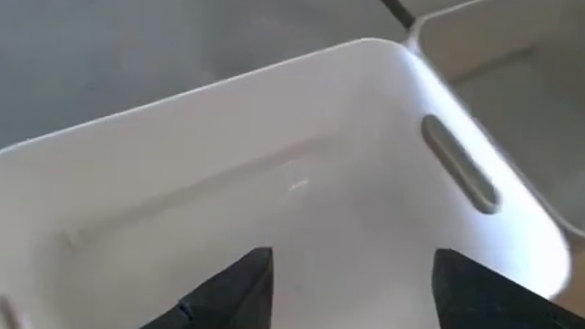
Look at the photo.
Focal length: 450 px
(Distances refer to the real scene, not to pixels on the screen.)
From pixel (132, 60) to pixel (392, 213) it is 126.8 cm.
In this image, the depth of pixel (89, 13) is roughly 143.4 cm.
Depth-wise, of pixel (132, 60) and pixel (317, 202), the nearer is pixel (317, 202).
